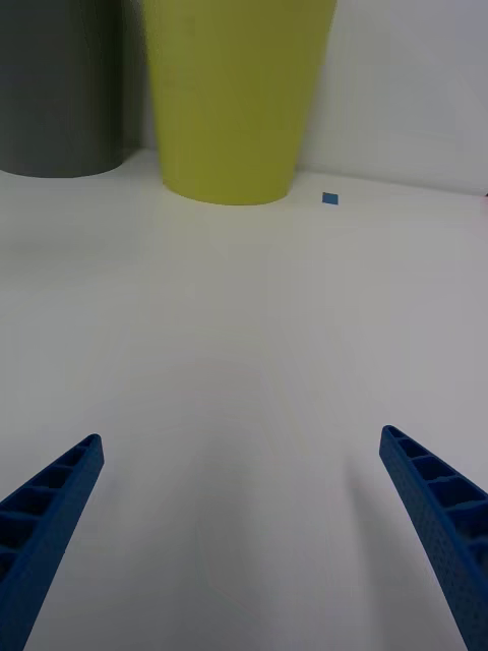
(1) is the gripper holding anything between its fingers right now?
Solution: no, there's nothing between the fingers.
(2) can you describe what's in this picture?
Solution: two blue gripper fingers reach over a mostly empty white surface, with a dark gray container, a yellow-green container and a tiny blue square near the back.
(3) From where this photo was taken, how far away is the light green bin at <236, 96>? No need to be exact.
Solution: Approx. 37 centimetres.
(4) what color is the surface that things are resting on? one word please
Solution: white
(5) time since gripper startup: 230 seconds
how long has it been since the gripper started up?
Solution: it's been 230 seconds since the gripper started up.
